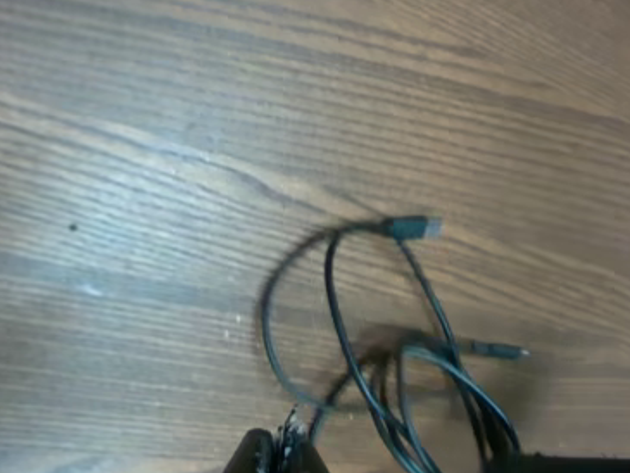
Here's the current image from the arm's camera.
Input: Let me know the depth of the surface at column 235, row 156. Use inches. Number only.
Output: 12.1
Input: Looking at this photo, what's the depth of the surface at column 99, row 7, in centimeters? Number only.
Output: 27.3
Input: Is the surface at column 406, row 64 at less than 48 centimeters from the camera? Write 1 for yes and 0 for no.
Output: 1
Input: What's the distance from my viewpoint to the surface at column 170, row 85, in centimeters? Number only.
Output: 28.9
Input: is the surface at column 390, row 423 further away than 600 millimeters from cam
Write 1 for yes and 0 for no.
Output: 0
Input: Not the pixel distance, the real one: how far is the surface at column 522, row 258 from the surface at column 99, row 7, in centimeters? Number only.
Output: 31.6
